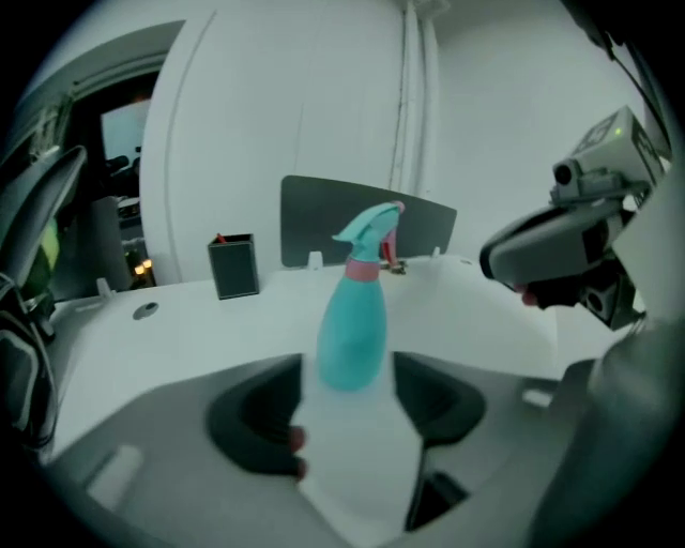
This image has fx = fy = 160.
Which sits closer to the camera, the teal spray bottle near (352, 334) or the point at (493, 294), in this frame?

teal spray bottle near (352, 334)

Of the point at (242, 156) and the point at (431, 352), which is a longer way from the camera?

point at (242, 156)

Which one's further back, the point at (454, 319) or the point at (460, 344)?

point at (454, 319)

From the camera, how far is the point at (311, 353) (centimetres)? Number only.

21.0

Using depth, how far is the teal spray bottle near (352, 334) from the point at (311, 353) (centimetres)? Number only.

10.4

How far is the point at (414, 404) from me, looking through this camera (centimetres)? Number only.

6.7

